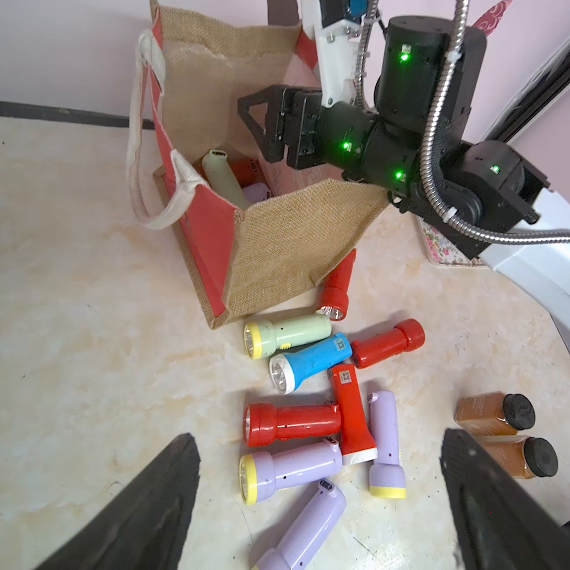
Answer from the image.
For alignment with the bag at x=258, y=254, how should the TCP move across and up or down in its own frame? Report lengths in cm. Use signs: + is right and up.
[-5.9, -4.1]

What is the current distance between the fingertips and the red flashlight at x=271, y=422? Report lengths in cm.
30.3

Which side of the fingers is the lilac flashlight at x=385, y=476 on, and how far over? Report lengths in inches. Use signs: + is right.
3.3

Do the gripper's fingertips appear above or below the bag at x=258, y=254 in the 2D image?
below

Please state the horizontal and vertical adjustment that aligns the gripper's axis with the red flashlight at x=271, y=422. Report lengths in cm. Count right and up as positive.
[-5.4, -22.5]

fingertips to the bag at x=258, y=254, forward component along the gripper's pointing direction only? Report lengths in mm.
233

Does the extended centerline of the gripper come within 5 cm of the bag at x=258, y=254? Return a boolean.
false

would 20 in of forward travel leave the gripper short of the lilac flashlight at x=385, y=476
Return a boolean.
false

